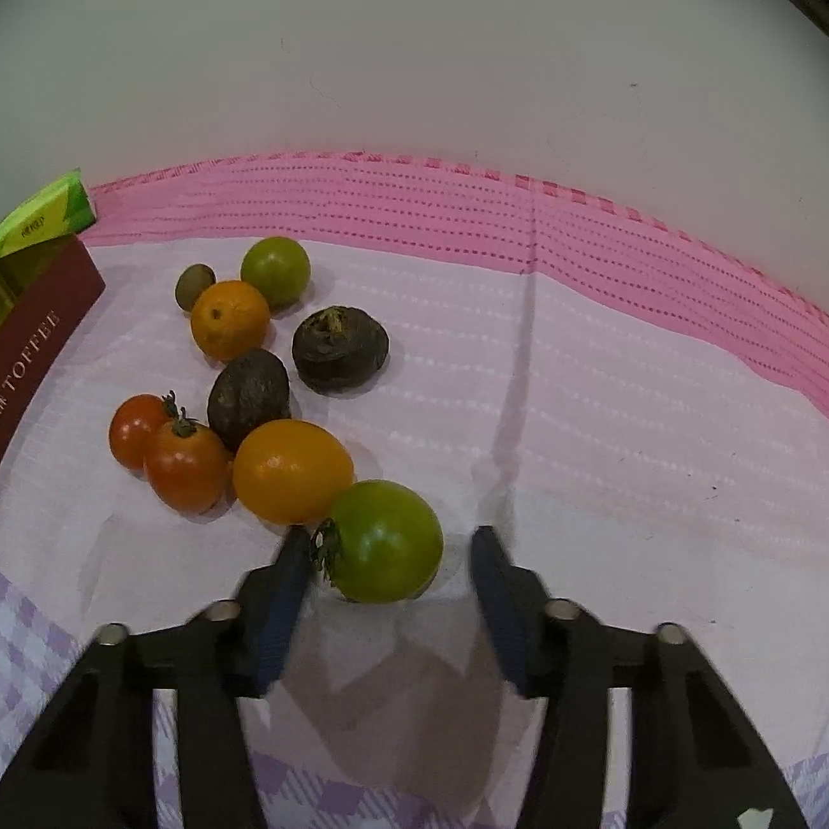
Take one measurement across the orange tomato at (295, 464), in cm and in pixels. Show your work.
Actual size ≈ 3.4 cm
Opposite edges: (256, 516), (323, 429)
Size in the image = sqrt((323 - 256)^2 + (516 - 429)^2) = 110 px
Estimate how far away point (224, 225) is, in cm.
23.8
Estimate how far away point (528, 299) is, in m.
0.19
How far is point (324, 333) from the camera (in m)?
0.15
